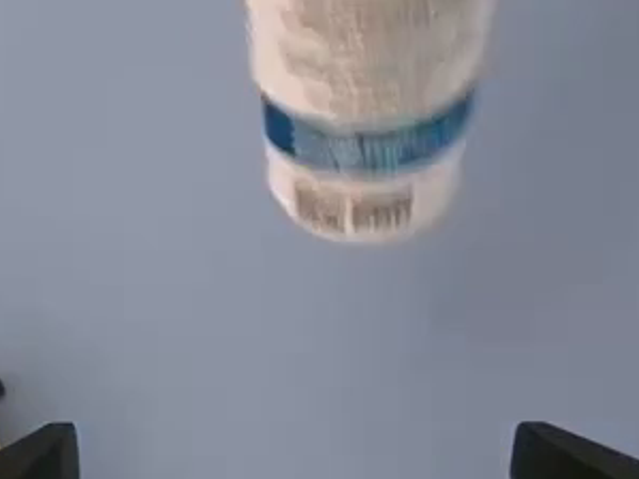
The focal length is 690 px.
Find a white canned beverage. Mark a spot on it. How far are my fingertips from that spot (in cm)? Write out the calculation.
Where the fingertips would meet: pixel (296, 455), depth ≈ 11.0 cm
White canned beverage: pixel (370, 9), depth ≈ 15.2 cm
Forward = object depth − fingertip depth = 15.2 − 11.0 = 4.2 cm
Right of the fingertips ≈ 2.0 cm
Down from the fingertips ≈ -9.1 cm
Straight-line distance = √(forward² + right² + down²) = √(4.2² + 2.0² + (-9.1)²) = 10.2 cm
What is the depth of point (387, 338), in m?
0.387
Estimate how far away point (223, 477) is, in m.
0.381
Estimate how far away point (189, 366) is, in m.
0.408
